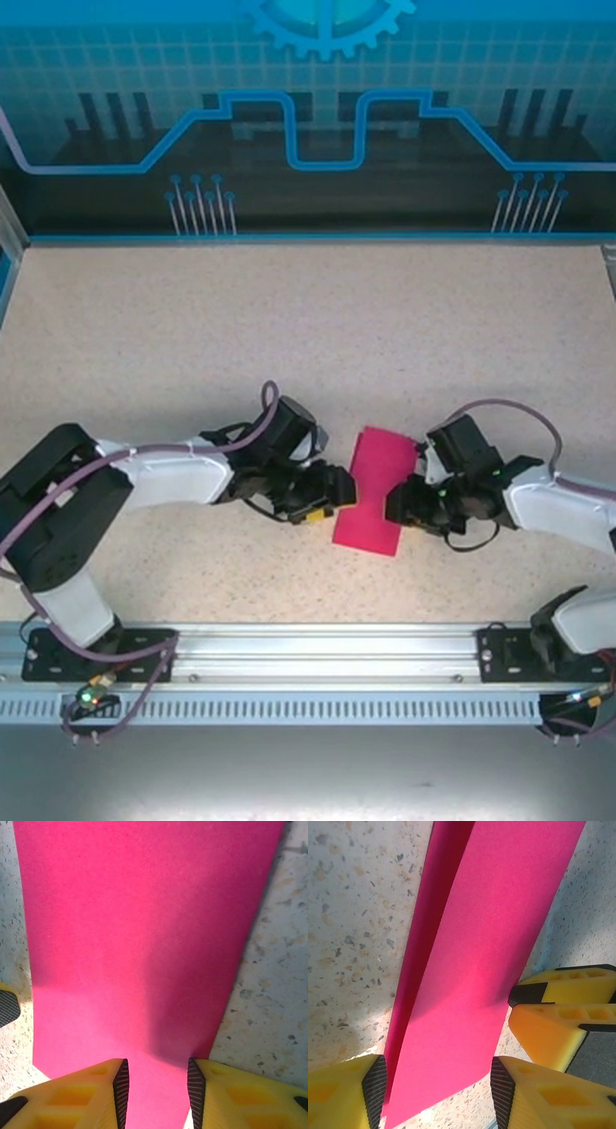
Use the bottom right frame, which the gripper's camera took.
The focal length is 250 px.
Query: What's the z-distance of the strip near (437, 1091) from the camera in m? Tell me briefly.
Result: It's about 0.146 m away.
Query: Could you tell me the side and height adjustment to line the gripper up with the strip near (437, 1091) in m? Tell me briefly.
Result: The move is 0.000 m left and 0.055 m down.
